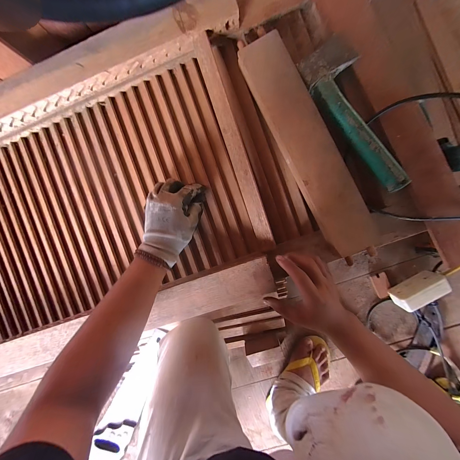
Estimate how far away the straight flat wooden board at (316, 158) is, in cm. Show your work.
Edges: (254, 42), (361, 252)
Real span parallel to the image plane ≈ 38.3 cm
Span in pixels = √((361 − 254)² + (252 − 42)²) = 236 px
Focal length ≈ 200 px
Distance from the camera = focal length × real span ÷ span in pixels = 200 × 38.3 ÷ 236 = 32.5 cm
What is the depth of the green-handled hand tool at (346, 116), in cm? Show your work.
Edges: (319, 46), (393, 192)
Real span parallel to the image plane ≈ 26.2 cm
Span in pixels = √((393 − 319)² + (192 − 46)²) = 164 px
Distance from the camera = focal length × real span ÷ span in pixels = 200 × 26.2 ÷ 164 = 32.0 cm
